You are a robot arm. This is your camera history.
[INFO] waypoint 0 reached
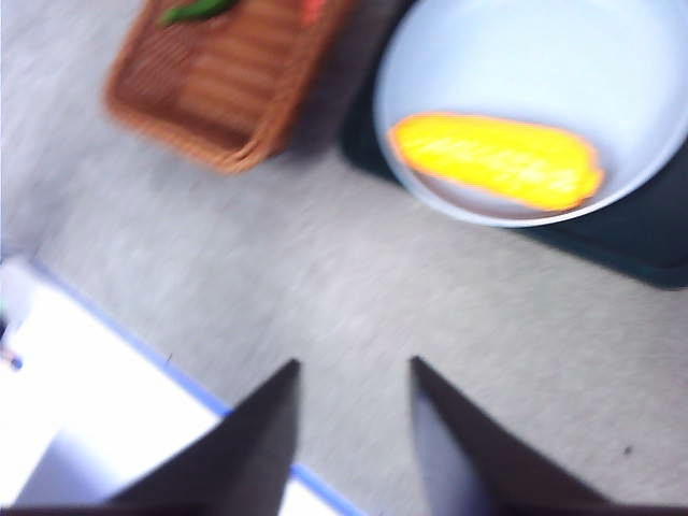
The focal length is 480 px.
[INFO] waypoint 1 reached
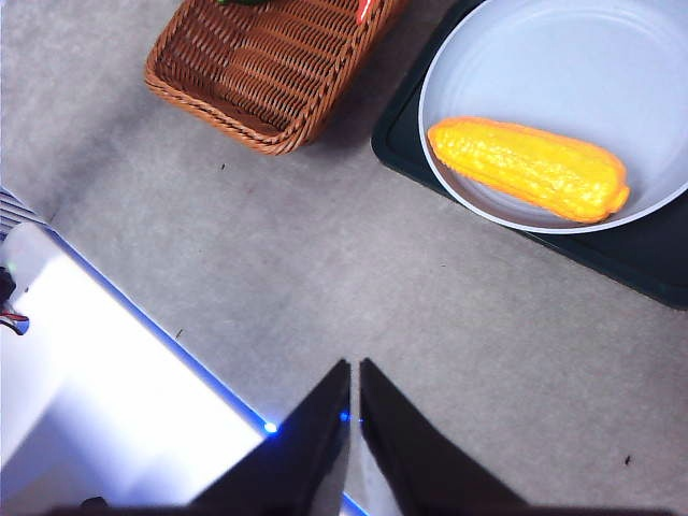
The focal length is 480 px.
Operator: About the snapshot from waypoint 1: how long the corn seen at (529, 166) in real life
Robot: 139 millimetres
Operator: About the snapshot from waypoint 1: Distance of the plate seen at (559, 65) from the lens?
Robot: 360 millimetres
